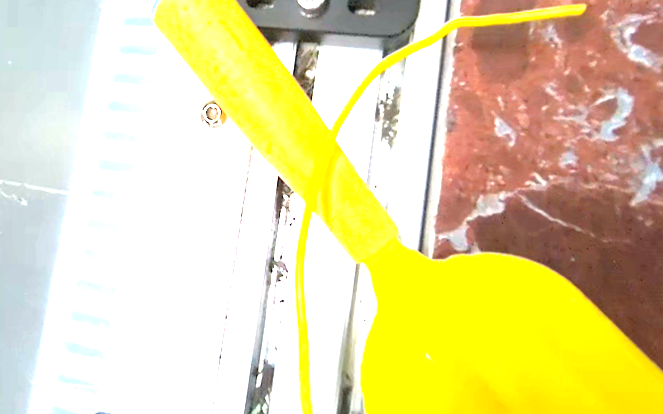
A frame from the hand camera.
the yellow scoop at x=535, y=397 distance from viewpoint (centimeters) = 14.9
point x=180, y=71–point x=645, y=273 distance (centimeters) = 16.1
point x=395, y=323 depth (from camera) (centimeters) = 15.2
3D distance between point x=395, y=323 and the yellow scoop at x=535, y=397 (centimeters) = 4.0
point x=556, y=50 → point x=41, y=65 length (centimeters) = 18.8
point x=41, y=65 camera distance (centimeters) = 16.0
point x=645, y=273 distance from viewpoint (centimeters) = 16.3
